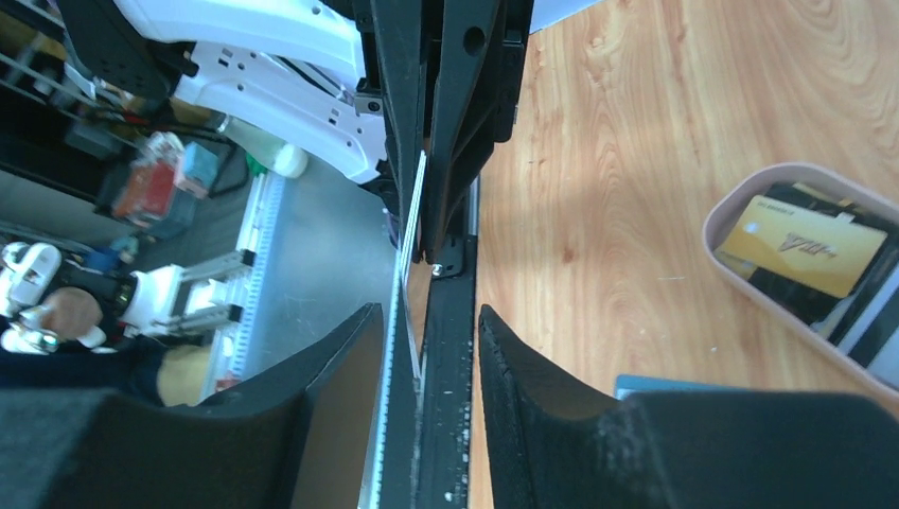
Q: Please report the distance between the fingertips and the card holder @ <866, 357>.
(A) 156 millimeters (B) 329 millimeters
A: B
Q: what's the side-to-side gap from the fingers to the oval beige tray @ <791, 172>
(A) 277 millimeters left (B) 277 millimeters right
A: B
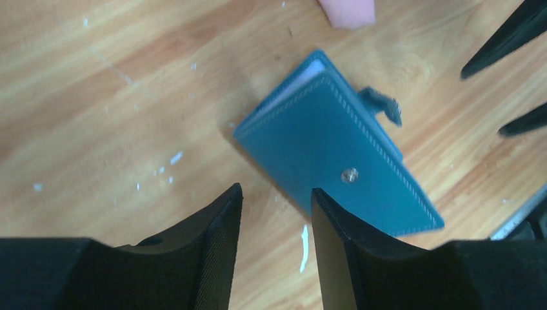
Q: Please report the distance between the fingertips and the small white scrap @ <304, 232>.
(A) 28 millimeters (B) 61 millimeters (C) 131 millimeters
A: B
